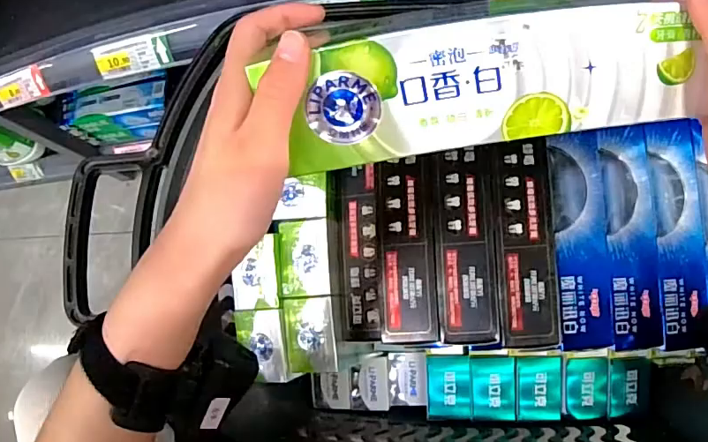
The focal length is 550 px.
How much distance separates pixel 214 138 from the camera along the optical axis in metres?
0.232

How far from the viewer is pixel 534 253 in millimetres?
345

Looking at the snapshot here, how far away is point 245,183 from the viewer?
0.224 meters

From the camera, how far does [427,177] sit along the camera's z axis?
37.3 centimetres

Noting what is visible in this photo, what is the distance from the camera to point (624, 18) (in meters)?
0.195

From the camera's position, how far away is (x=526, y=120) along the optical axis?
0.226 meters

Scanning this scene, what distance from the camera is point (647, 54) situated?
201mm

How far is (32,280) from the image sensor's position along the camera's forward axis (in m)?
0.956
